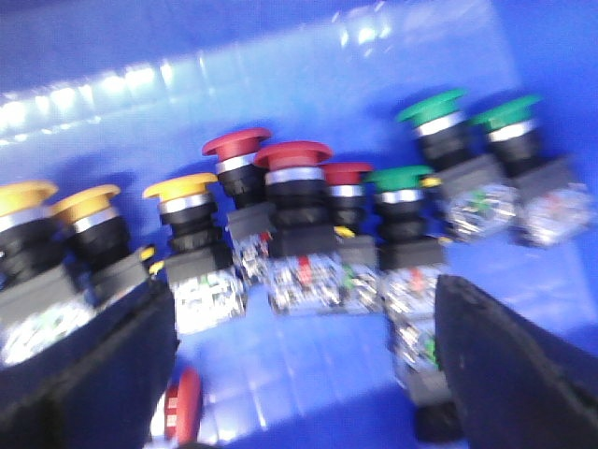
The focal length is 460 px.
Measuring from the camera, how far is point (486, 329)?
86 mm

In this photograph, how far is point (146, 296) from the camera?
100mm

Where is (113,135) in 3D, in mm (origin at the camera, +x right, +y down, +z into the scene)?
(-103, -38, 254)

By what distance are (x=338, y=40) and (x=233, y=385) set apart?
8.03 inches

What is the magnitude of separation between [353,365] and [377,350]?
0.051 feet

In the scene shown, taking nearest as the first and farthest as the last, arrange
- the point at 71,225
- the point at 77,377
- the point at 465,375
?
the point at 77,377 → the point at 465,375 → the point at 71,225

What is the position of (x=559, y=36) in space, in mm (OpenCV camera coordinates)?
(132, -85, 235)

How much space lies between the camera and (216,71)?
26.2cm

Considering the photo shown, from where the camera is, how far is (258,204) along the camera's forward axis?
23.2 cm

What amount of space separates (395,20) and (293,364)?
8.14 inches

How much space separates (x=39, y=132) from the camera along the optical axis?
25.1cm

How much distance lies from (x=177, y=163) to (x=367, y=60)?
12.5 centimetres

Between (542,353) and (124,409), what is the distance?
0.073 metres

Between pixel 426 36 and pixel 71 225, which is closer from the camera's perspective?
pixel 71 225

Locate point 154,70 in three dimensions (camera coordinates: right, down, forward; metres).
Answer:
(-0.082, -0.075, 0.260)

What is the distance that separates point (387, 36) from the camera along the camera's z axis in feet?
0.890

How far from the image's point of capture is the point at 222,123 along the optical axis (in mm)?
260

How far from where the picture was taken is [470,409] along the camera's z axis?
0.093m

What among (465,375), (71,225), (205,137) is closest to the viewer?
(465,375)

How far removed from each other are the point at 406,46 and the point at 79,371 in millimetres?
252

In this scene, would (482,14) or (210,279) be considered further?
(482,14)

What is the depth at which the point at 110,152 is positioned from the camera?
0.253m
